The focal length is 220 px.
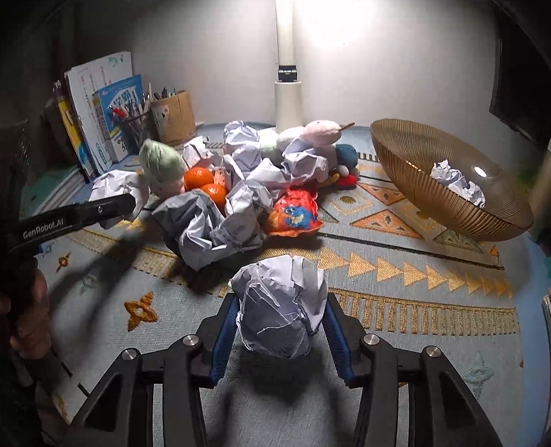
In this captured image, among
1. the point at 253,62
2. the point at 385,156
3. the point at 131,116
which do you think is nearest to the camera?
the point at 385,156

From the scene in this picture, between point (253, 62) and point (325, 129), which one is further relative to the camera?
point (253, 62)

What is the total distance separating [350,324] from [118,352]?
18.3 cm

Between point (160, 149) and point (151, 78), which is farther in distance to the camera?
point (151, 78)

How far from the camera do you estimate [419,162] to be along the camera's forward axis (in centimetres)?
31.0

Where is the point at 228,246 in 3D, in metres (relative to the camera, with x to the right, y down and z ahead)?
(-0.037, 0.018, 0.168)

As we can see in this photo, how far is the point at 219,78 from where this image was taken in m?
0.392

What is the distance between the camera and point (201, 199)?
0.553ft

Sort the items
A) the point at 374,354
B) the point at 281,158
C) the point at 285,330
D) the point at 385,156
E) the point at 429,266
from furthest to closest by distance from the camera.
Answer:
1. the point at 281,158
2. the point at 385,156
3. the point at 429,266
4. the point at 285,330
5. the point at 374,354

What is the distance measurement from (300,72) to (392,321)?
43.2 centimetres

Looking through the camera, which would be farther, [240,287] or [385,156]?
[385,156]

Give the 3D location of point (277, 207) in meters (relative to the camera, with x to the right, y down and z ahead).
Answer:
(0.002, -0.015, 0.204)

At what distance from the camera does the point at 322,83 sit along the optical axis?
1.158 feet

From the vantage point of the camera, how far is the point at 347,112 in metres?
0.378

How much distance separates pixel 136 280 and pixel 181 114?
0.378 meters

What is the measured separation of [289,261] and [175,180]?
0.140m

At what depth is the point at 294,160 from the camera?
0.703 ft

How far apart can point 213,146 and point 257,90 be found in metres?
0.155

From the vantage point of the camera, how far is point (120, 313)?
0.491 ft

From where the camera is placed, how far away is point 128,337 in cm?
13.3

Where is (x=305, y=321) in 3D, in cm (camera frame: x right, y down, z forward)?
(1.4, 4.6, 9.3)

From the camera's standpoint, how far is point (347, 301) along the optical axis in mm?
154

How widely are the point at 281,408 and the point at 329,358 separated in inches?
1.89
